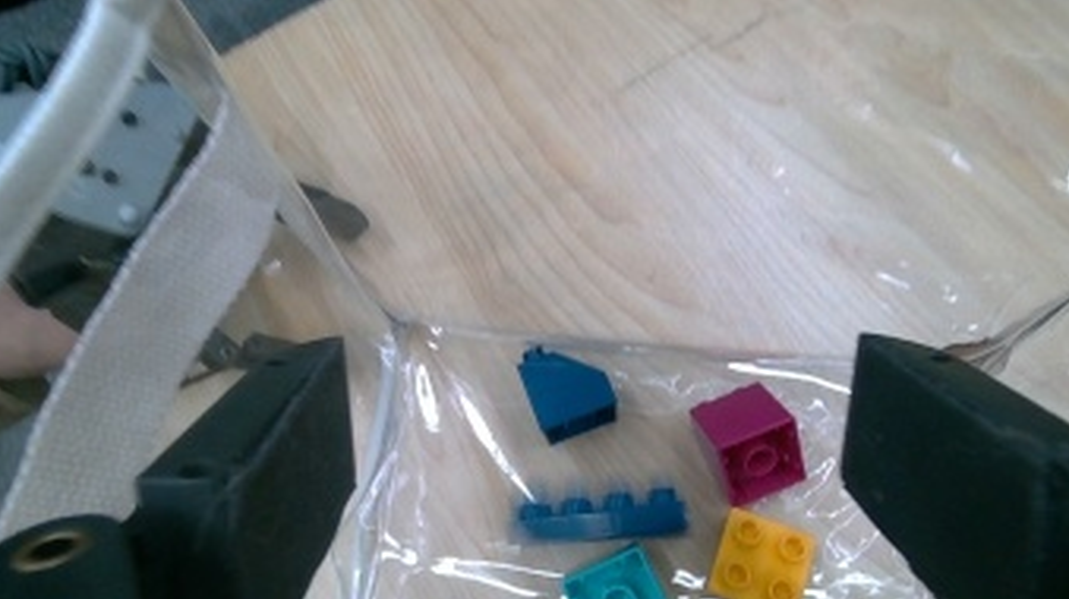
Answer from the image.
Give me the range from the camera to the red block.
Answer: It's about 257 mm away.
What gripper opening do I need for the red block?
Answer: Something like 35 mm.
